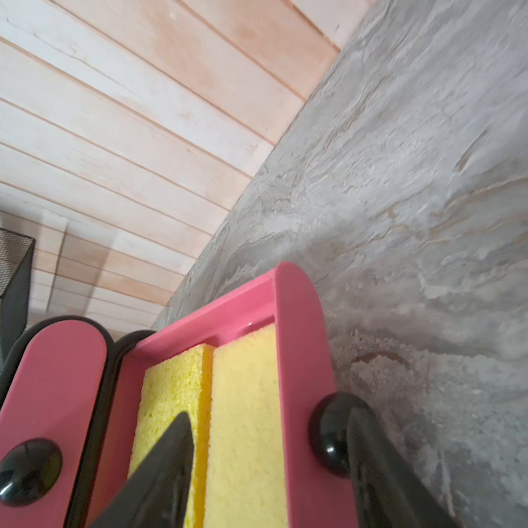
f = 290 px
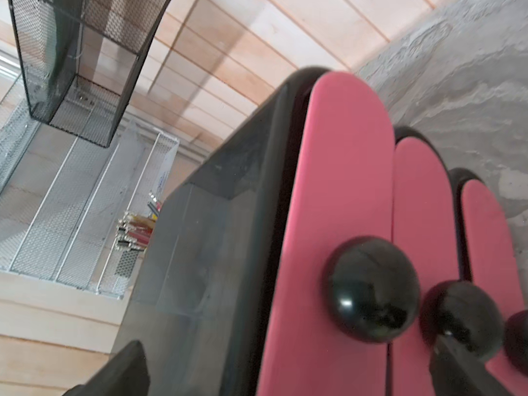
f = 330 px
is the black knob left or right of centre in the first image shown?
Left.
